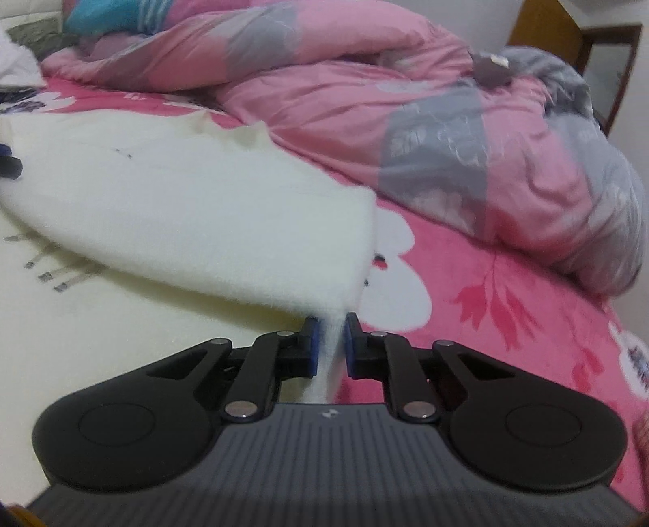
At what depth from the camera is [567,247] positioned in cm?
32.4

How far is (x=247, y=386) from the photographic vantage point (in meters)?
0.064

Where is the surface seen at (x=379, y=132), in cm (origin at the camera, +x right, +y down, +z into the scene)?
(6.0, -14.8, 34.6)

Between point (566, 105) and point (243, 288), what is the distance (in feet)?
2.132

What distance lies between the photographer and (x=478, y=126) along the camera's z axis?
33.2 cm

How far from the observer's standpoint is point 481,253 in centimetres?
34.4

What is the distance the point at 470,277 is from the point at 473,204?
8.8 centimetres

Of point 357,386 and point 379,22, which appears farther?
point 379,22

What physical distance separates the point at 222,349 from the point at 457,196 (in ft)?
1.041

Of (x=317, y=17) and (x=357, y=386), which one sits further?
(x=317, y=17)

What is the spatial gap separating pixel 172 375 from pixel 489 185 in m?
0.350

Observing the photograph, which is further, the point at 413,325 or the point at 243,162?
the point at 243,162

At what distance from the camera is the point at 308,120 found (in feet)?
1.234

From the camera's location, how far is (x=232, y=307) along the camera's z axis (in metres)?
0.151

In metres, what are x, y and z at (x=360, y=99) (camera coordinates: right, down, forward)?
(0.041, -0.213, 0.378)

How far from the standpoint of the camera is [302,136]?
37.3cm

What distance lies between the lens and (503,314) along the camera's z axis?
26.8cm

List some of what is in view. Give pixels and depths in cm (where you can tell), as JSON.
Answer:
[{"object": "sweater", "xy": [182, 211]}, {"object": "quilt", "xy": [446, 121], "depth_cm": 34.3}]
